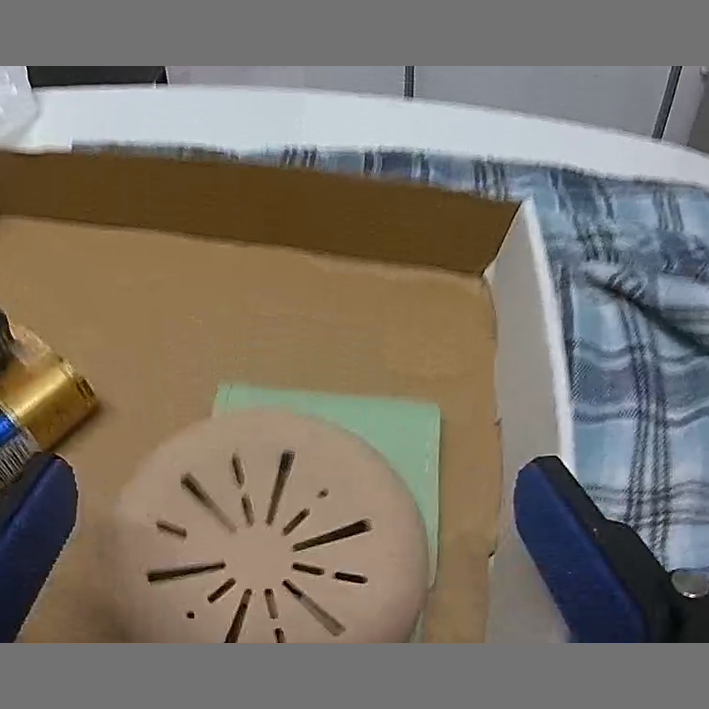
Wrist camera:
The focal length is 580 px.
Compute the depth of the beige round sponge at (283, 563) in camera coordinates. 132 mm
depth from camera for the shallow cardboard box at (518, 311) 186 mm
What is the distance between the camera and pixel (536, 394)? 159 mm
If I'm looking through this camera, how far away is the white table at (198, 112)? 317 mm
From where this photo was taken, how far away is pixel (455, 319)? 212 mm
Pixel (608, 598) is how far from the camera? 77 mm
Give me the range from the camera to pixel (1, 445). 148 mm
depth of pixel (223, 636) 122 mm
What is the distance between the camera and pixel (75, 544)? 150 mm
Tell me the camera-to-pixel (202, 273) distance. 218 mm
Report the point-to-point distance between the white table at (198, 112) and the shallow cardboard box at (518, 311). 237 mm
